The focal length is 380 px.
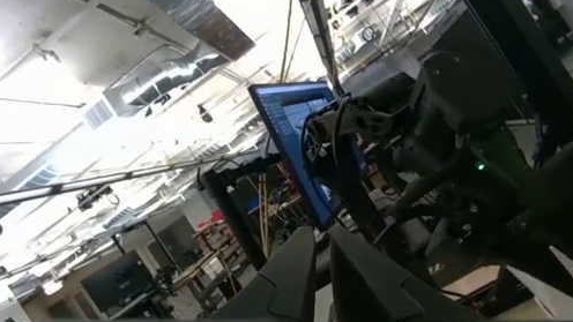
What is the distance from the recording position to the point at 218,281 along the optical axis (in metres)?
4.435

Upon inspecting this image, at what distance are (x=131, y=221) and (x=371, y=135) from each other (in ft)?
15.516

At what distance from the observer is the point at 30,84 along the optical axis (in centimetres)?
302.7

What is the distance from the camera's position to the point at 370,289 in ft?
0.221

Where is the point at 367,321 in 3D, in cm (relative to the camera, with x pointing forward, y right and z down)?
(6.7, 1.5, 3.0)

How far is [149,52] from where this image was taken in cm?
374.7

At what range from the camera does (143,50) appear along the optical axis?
3.656 metres

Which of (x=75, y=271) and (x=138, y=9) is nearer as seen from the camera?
(x=138, y=9)

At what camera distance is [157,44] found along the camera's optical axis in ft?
12.306

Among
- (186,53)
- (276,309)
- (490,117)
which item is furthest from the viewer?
(186,53)

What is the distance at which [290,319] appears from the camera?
0.186ft

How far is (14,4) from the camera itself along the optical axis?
7.680ft

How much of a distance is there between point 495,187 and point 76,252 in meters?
4.932

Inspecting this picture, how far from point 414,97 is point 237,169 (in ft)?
2.723

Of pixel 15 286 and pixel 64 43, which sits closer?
pixel 64 43

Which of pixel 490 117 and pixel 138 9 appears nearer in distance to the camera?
pixel 490 117

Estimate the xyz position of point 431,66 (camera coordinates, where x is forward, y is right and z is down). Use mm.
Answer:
(319, 123, -80)

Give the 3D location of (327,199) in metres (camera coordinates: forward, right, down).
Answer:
(0.981, 0.108, 0.101)

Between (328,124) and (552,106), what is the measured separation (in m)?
0.364

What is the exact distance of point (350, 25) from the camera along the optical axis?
4739 millimetres

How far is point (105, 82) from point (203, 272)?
2.356 m

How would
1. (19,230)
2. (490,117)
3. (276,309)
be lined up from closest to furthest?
(276,309), (490,117), (19,230)

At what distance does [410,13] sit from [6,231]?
5.355 meters
